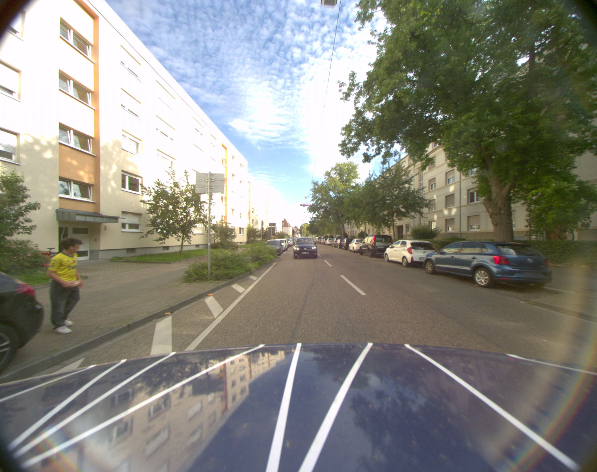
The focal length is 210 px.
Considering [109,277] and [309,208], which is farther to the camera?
[309,208]

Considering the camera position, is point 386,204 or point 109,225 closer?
point 109,225

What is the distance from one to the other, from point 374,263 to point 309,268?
4448 millimetres

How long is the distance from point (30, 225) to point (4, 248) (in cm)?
121

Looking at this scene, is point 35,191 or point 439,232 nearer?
point 35,191

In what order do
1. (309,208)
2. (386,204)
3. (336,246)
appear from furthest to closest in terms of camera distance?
1. (309,208)
2. (336,246)
3. (386,204)

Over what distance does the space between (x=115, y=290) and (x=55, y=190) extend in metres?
8.24

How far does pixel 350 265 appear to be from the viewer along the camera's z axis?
39.6 feet

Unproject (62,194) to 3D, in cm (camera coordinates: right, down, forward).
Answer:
(-1439, -267, 1274)

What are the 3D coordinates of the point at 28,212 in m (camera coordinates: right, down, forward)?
(-9.85, -0.94, 7.63)

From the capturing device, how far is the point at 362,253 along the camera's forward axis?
18785 mm

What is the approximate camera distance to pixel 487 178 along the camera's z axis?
11.9 metres

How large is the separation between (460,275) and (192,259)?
50.5ft

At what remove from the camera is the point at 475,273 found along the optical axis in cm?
656

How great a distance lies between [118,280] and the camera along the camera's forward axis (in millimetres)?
8081

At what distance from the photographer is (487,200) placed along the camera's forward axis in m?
11.0

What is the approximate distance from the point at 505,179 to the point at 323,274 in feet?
30.8

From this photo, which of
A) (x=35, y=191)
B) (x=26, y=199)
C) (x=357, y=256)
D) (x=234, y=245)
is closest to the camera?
(x=26, y=199)

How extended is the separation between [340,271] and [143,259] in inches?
497

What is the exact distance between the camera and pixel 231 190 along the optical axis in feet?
105

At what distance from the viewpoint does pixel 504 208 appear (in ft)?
34.4

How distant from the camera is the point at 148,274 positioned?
957cm

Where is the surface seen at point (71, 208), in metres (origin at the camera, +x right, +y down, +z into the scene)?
(-12.34, -1.61, 11.36)
